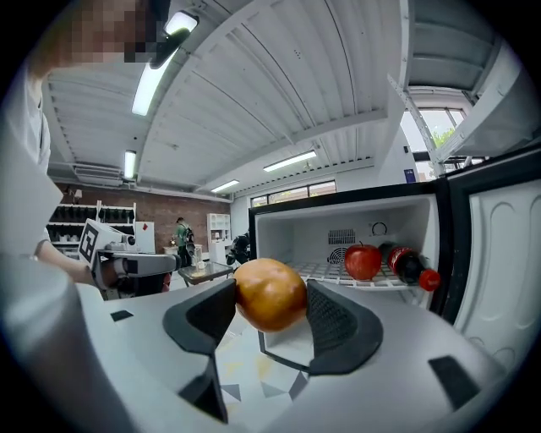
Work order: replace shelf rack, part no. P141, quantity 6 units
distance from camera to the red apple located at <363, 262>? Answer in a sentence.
The range from the camera to the red apple located at <363, 262> is 20 centimeters.
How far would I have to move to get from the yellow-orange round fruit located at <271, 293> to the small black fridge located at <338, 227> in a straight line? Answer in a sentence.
The small black fridge located at <338, 227> lies at a distance from the yellow-orange round fruit located at <271, 293> of about 37 centimeters.
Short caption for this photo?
Robot gripper holding a fruit near an open fridge
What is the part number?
The part number is P141.
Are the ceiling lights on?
Yes, they are lit.
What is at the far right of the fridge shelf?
It is a dark bottle with a red cap, lying on its side.
